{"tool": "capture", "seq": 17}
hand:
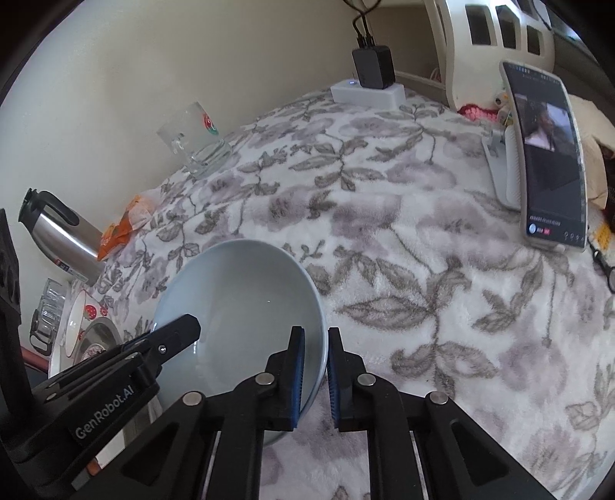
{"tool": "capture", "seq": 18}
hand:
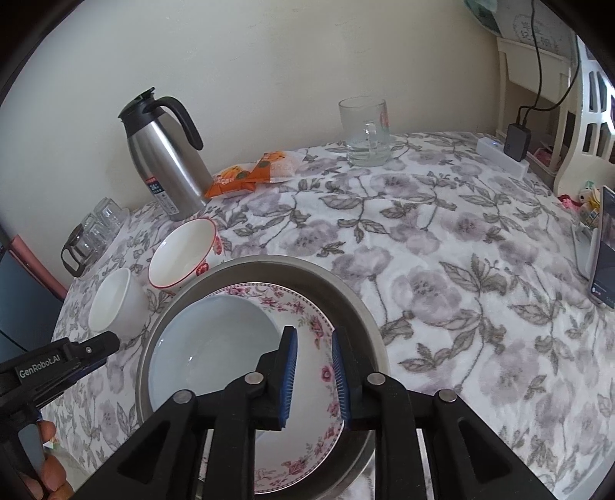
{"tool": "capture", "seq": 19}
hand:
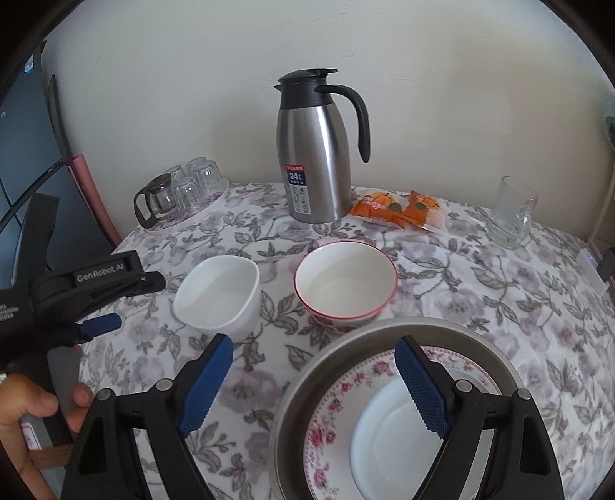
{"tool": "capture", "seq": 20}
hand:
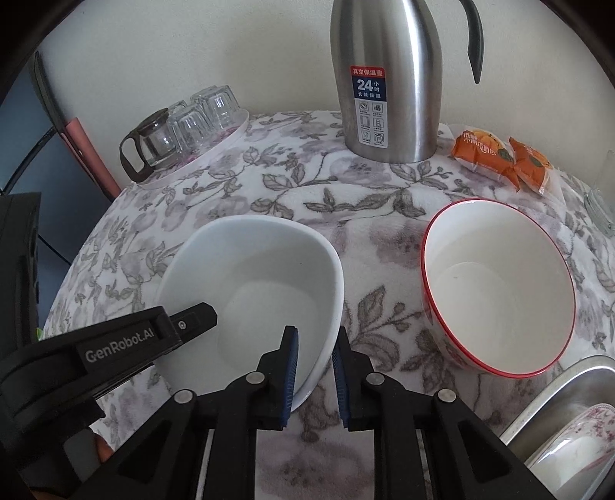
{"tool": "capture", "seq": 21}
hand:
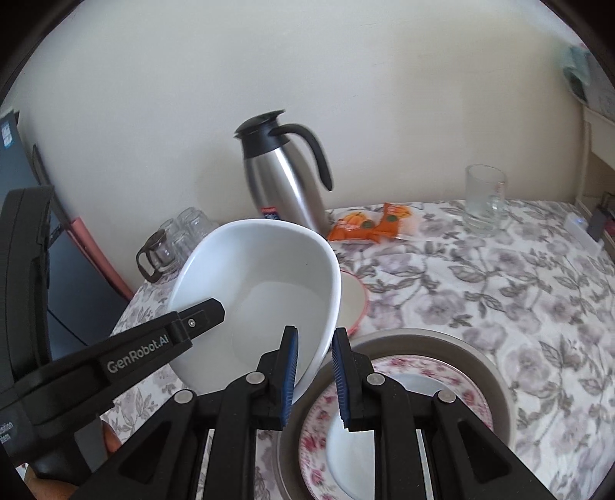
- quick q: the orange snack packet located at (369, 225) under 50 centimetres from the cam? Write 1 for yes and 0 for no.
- 1
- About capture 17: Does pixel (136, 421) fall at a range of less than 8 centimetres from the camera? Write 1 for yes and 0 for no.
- 0
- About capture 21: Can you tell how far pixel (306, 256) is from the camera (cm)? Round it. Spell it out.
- Fourteen centimetres.
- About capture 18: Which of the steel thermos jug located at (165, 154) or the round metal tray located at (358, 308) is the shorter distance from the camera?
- The round metal tray.
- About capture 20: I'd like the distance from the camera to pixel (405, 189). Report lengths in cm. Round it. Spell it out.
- Twenty-one centimetres.
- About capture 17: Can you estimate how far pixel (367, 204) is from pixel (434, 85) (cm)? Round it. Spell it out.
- Thirty-one centimetres.
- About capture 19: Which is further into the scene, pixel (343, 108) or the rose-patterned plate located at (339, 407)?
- Pixel (343, 108).
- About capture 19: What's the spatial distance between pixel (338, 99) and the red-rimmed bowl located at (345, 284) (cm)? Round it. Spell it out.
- Thirty-nine centimetres.
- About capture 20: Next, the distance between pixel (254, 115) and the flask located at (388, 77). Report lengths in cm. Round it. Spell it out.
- Thirty-five centimetres.
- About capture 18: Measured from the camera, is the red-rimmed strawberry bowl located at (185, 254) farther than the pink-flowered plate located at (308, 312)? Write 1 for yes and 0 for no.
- 1
